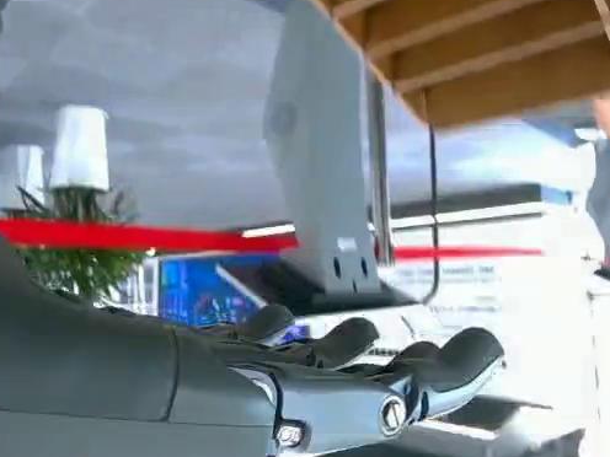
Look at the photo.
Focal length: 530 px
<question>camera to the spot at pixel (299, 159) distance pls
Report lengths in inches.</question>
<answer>55.8</answer>
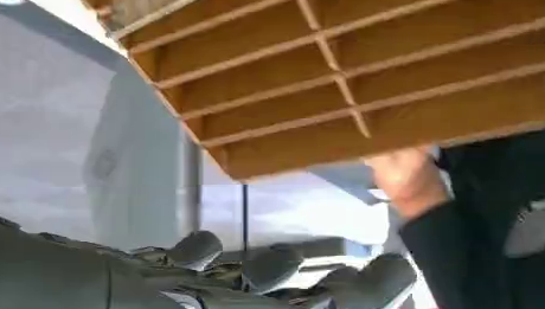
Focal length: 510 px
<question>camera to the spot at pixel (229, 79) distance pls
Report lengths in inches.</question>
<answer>11.7</answer>
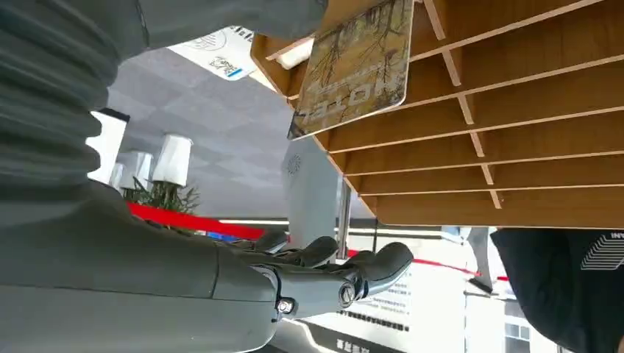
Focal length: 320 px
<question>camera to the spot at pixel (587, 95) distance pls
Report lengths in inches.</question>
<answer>5.6</answer>
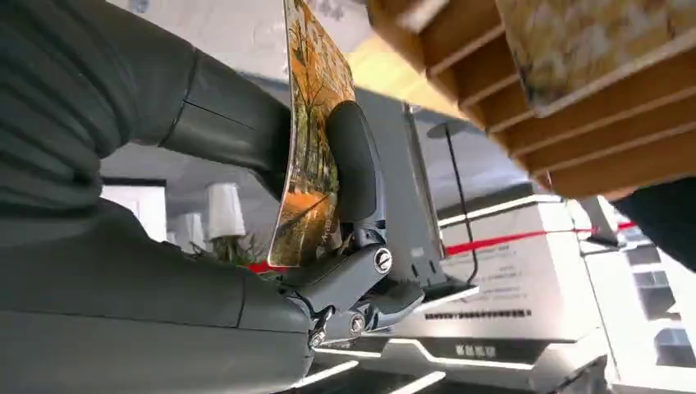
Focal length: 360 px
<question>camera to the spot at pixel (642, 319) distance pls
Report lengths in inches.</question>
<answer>187.9</answer>
